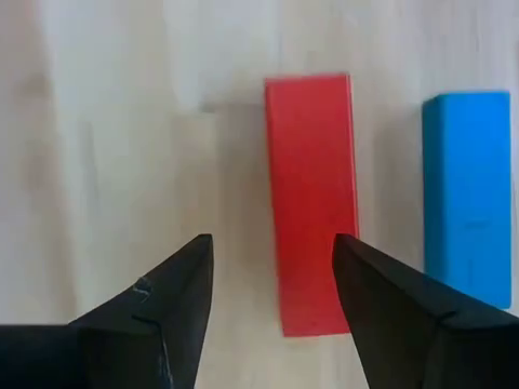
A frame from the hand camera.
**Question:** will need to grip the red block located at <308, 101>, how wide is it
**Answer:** 1.1 inches.

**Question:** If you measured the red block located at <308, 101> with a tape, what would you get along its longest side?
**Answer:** 3.4 inches.

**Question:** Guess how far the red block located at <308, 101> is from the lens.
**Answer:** 4.6 inches.

